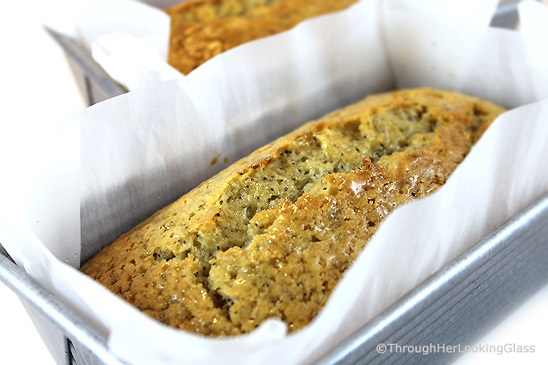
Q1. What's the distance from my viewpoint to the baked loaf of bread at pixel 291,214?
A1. 334 mm

